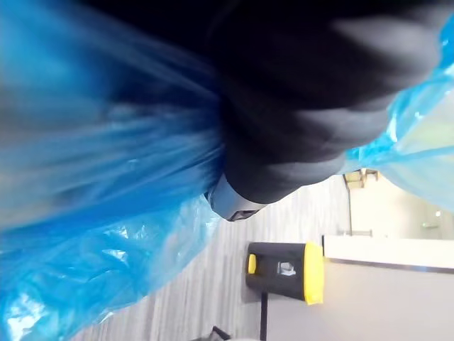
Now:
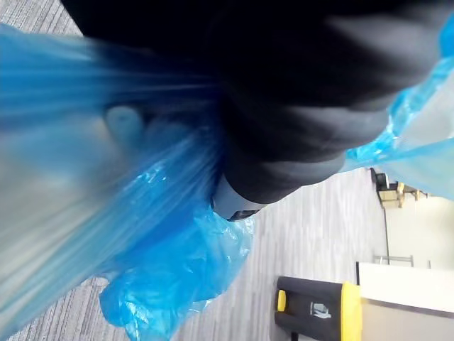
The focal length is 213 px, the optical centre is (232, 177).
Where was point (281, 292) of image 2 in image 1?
[251, 256]
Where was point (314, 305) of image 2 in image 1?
[281, 265]
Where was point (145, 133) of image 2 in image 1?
moved
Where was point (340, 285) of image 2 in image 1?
[304, 244]
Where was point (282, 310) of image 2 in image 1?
[253, 272]
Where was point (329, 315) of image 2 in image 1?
[294, 272]
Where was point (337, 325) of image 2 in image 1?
[300, 279]
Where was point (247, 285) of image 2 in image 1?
[218, 247]
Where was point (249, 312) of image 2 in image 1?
[221, 273]
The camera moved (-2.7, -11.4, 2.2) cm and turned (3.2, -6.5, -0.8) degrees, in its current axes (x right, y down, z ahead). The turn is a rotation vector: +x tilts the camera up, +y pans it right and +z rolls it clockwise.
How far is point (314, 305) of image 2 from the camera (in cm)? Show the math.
In image 1: (281, 265)
Lens distortion: small
Corrected for the turn = (281, 265) rotated by (-3.2, 6.5, 0.8) degrees = (307, 283)
Shift in y = 283 - 305 = -22 px
Pixels from centre = 283 - 177 = 106 px
Depth = (focal length * move down - pixels from centre * move ahead) / shift = (213 * (-11.4) - 106 * 2.2) / (-22) = (-2428.2 - 233.2) / (-22) = -2661.4 / (-22) = 121.0 cm
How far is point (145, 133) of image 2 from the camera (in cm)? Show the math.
In image 1: it moved, so can't triangulate
Estimated depth: about 6.3 cm
